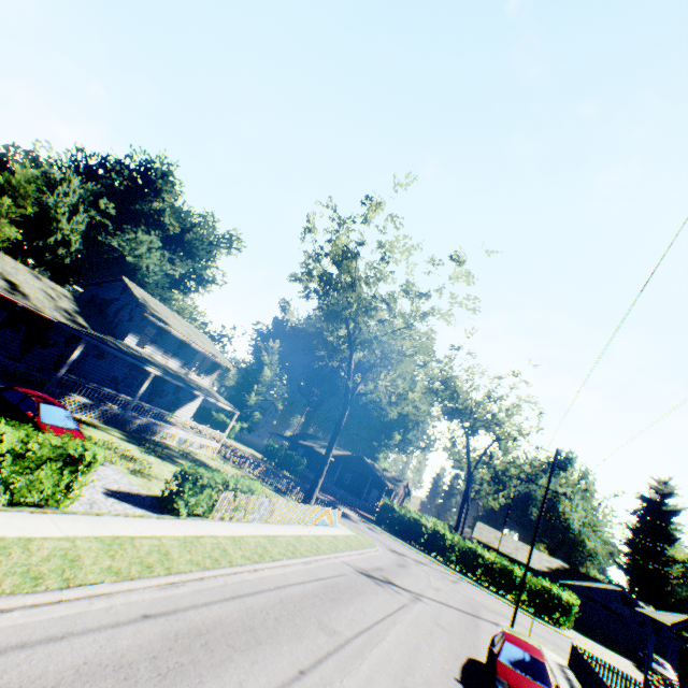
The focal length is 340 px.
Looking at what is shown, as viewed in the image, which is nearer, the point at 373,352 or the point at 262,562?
the point at 262,562

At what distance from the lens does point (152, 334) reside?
29.0 metres

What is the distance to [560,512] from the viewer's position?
6744cm

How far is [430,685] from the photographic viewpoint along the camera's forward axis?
9.98 m

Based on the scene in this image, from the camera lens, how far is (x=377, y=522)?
40.0m

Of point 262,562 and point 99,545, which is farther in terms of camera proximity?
point 262,562

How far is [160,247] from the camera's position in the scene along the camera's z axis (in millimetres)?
43094

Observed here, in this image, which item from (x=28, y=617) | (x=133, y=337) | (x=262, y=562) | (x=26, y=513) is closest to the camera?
(x=28, y=617)

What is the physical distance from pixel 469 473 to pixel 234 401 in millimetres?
40211

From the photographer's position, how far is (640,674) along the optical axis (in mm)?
28438

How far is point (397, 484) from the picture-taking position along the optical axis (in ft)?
176

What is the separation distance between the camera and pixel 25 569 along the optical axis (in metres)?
6.56

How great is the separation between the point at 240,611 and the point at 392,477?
50.5 metres

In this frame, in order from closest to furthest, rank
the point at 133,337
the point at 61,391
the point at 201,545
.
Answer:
the point at 201,545, the point at 61,391, the point at 133,337

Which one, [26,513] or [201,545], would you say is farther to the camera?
[201,545]

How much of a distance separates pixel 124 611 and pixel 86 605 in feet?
2.33

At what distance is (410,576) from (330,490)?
29.0 m

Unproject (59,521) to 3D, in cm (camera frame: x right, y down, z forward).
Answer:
(-718, 449, 869)

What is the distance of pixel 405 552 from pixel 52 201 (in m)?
48.9

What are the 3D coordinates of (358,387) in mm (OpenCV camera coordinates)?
(1204, 3613, 28547)

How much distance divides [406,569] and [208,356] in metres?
25.1

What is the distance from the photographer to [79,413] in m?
21.8

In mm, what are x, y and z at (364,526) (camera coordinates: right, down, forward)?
(2100, 18258, 34469)
